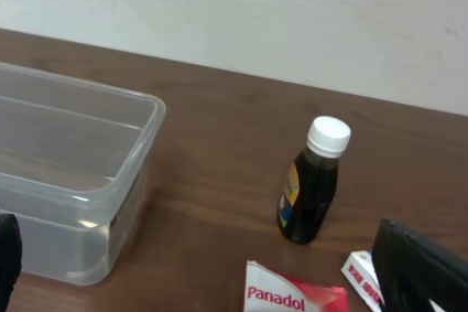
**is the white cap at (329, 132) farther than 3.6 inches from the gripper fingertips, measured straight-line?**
Yes

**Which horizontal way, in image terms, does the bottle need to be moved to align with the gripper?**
Left

